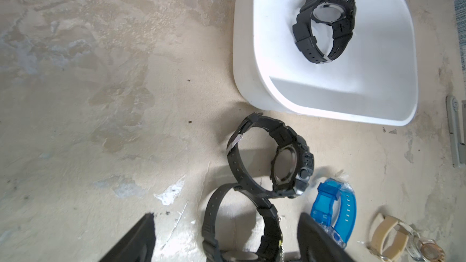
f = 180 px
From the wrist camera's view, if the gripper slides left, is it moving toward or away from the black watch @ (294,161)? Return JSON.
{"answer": "away from"}
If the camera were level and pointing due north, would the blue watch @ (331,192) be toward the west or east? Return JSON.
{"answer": "east"}
